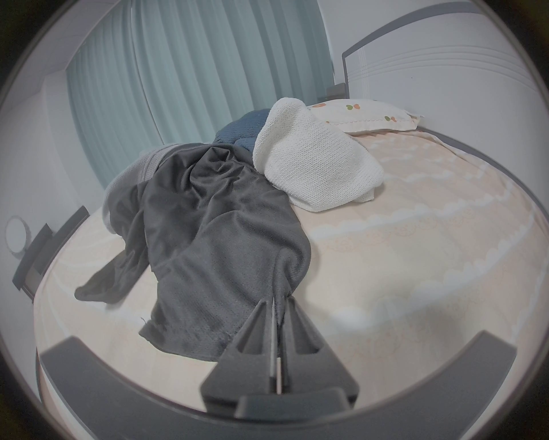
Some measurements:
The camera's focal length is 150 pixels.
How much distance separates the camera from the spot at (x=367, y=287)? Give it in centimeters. Depth: 8.1 centimeters.
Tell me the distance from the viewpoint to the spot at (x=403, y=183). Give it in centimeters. About 15.4 centimeters.
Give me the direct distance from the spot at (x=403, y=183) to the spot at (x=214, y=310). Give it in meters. About 0.247 meters, straight-line.
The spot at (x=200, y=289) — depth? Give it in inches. It's about 3.8 inches away.
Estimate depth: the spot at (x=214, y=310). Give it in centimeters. Approximately 8.6 centimeters.
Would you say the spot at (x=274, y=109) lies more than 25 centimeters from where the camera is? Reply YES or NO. NO.
